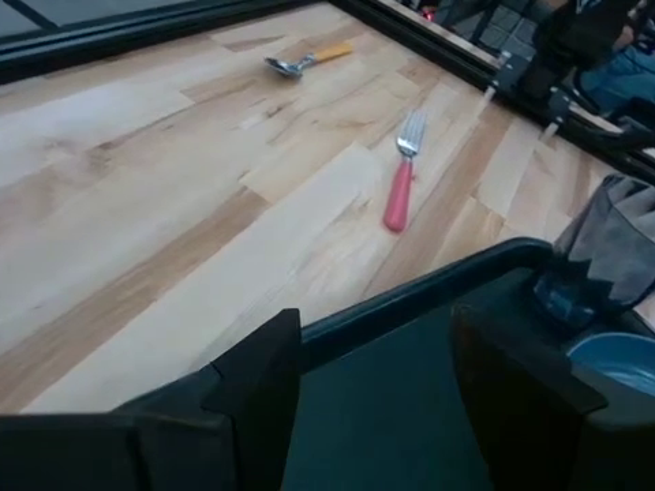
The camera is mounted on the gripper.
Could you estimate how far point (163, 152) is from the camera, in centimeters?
37.3 cm
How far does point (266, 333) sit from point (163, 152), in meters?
0.325 m
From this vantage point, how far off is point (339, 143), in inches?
18.2 in
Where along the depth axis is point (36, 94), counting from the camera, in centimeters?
37.0 cm
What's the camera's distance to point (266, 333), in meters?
0.089 m
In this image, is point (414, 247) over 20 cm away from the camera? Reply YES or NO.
YES
